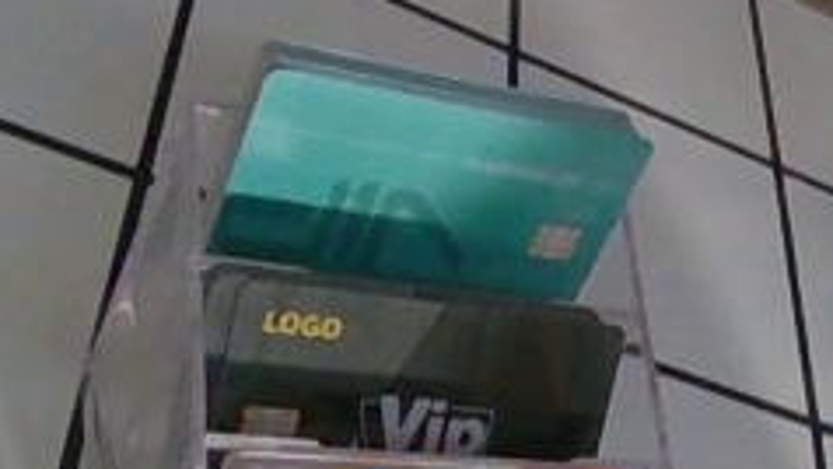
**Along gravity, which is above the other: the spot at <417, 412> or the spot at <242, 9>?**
The spot at <417, 412>.

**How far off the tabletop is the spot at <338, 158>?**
6.6 centimeters.

